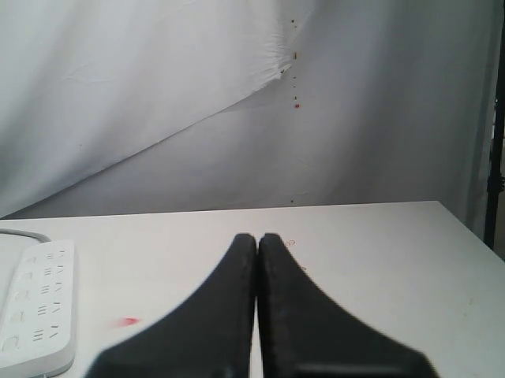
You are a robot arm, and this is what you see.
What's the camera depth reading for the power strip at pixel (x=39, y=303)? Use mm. 447
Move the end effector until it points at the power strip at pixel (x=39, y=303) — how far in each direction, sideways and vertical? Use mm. left: 240, then down: 222
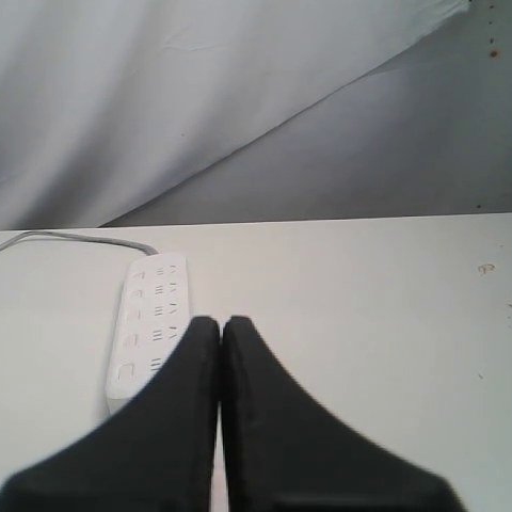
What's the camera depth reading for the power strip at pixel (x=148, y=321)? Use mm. 507
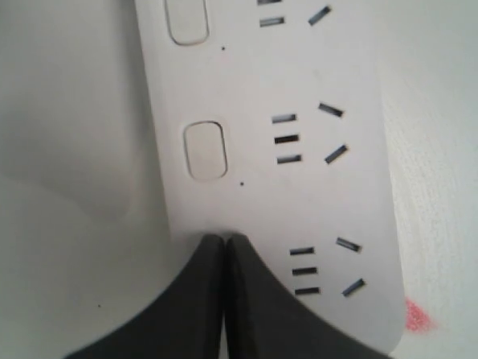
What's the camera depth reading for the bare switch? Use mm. 121
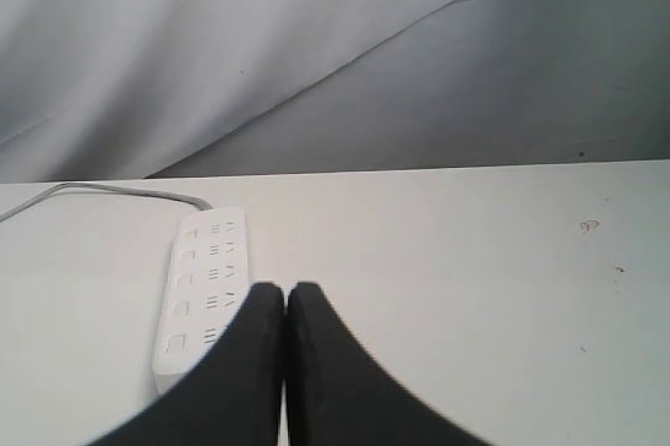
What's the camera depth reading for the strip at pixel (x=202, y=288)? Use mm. 504
